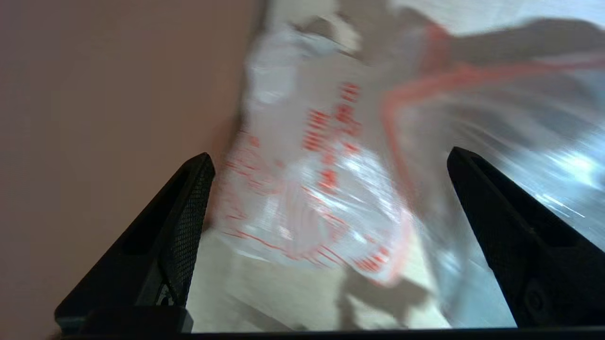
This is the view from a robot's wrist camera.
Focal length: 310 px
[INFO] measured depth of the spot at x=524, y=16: 0.368 metres
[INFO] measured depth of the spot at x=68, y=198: 0.282 metres
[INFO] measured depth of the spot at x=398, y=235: 0.413 metres
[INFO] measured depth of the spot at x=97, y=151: 0.293 metres
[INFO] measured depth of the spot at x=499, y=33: 0.380 metres
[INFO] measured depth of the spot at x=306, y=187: 0.415 metres
